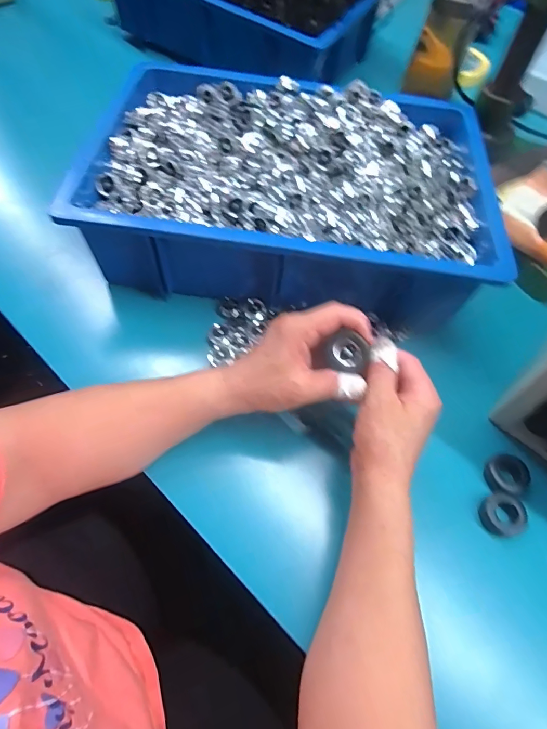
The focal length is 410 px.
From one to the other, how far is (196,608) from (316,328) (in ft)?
1.253

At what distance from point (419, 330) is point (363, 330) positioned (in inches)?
6.06

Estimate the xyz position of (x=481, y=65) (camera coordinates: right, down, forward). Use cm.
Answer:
(38.4, -55.1, 76.2)

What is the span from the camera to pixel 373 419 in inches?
12.83

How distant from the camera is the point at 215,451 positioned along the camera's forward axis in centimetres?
39.9

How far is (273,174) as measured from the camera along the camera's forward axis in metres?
0.463

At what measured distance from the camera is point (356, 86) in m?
0.523

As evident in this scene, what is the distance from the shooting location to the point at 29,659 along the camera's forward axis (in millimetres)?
251

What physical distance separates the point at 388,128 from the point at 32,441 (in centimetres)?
52.7

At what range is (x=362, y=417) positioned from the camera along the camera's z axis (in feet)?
1.089

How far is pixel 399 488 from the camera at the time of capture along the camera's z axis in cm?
29.4

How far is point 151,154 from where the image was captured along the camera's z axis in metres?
0.470

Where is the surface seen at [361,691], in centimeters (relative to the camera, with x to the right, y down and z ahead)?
(5.4, 20.2, 25.6)

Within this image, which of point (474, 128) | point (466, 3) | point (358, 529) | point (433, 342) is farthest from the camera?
point (466, 3)

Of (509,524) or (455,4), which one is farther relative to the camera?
(455,4)

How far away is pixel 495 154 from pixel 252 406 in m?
0.531

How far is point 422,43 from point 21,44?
865 mm

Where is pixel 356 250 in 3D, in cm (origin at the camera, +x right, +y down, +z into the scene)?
(7.9, -10.8, 39.2)

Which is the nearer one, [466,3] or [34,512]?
[34,512]

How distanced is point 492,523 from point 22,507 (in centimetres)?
40.6

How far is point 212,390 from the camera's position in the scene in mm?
350

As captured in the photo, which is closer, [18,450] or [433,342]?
[18,450]

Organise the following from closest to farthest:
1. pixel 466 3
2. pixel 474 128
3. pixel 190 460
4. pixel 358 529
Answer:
pixel 358 529, pixel 190 460, pixel 474 128, pixel 466 3
